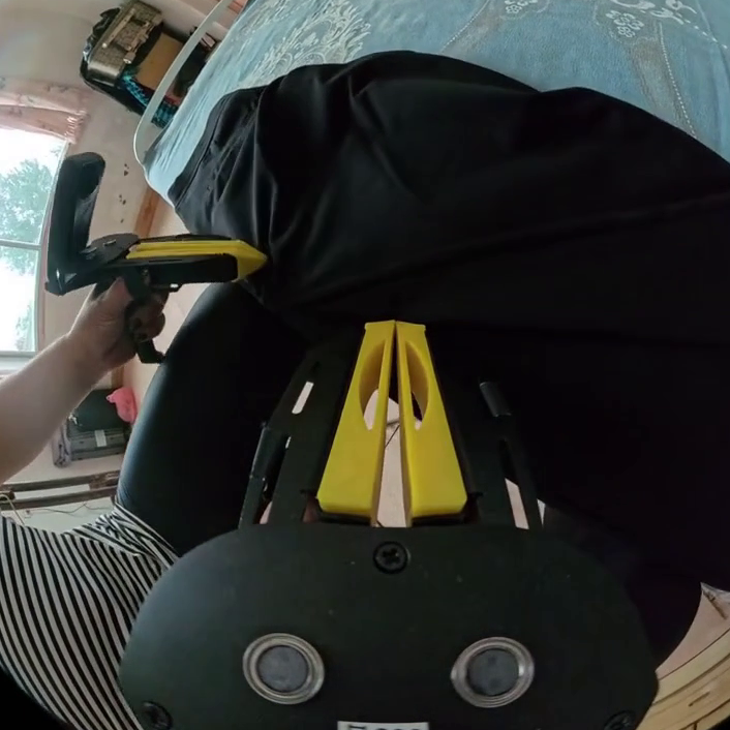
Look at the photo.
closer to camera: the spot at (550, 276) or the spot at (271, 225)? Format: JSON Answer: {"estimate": "spot at (550, 276)"}
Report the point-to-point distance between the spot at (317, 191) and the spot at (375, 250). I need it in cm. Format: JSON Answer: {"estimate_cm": 9.3}
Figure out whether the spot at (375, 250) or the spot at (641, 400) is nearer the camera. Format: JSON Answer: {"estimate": "spot at (641, 400)"}
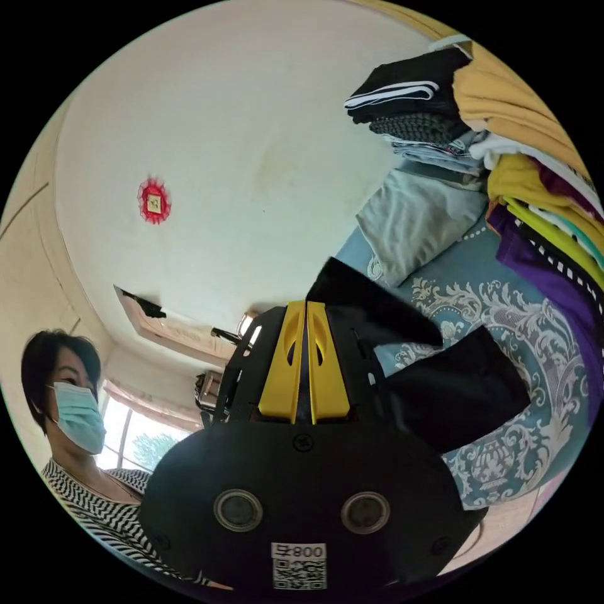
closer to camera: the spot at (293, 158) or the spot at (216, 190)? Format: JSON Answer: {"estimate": "spot at (293, 158)"}
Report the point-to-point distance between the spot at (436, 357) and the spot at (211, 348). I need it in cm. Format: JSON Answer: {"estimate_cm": 234.3}
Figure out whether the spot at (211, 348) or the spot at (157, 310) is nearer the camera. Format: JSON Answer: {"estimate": "spot at (157, 310)"}
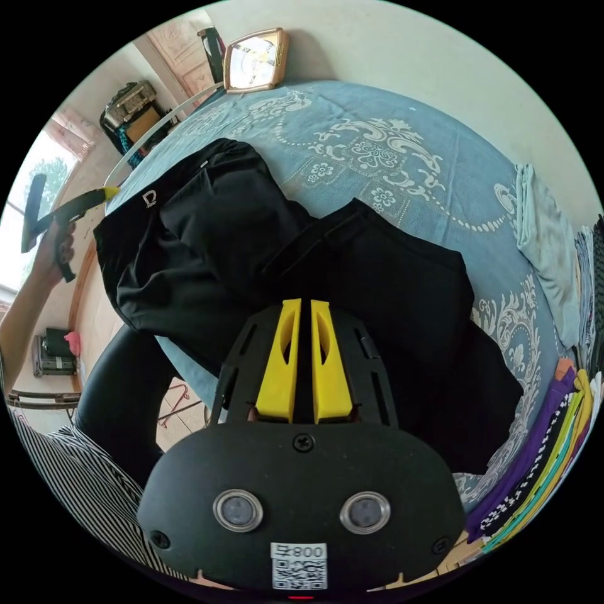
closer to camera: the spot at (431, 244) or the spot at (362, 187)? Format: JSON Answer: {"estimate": "spot at (431, 244)"}
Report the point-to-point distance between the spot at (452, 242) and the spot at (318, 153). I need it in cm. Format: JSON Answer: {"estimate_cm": 27.8}
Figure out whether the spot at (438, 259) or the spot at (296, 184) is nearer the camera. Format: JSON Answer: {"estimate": "spot at (438, 259)"}
